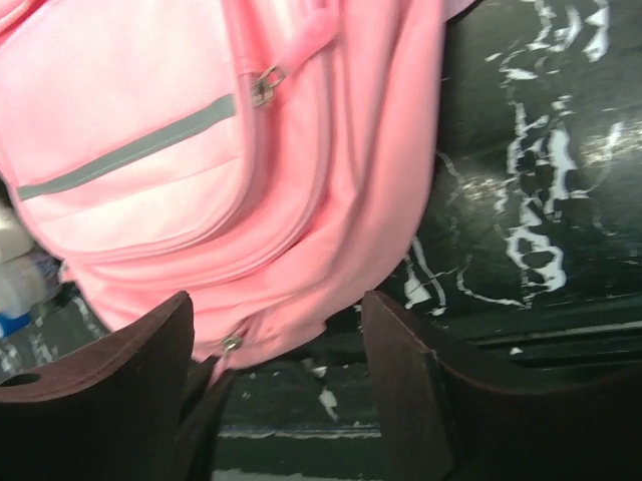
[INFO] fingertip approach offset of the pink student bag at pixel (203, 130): 9.7cm
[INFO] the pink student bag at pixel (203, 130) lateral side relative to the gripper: left
